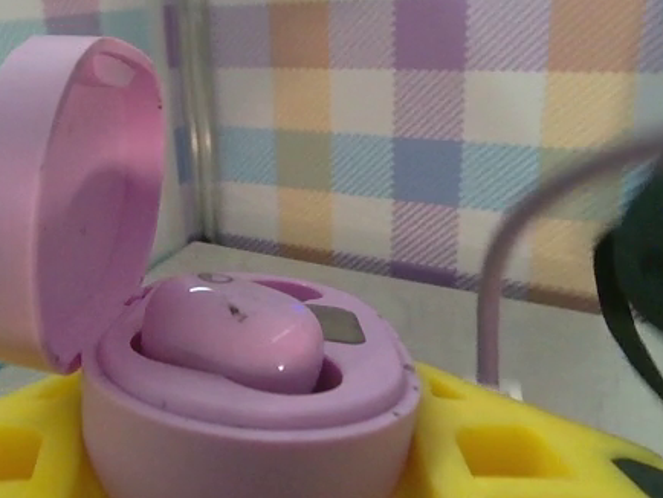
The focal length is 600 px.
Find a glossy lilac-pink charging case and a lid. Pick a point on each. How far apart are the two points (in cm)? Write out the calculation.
Glossy lilac-pink charging case: pixel (199, 454), depth ~ 5.2 cm
Lid: pixel (35, 205), depth ~ 5.5 cm
Offset across the image ~ 2.6 cm
Depth offset = 5.5 - 5.2 = 0.3 cm
Distance = sqrt(offset across the image**2 + depth offset**2) = sqrt(2.6**2 + 0.3**2) = 2.6 cm
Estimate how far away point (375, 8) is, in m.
0.76
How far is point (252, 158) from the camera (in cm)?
90.8
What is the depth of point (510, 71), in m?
0.70
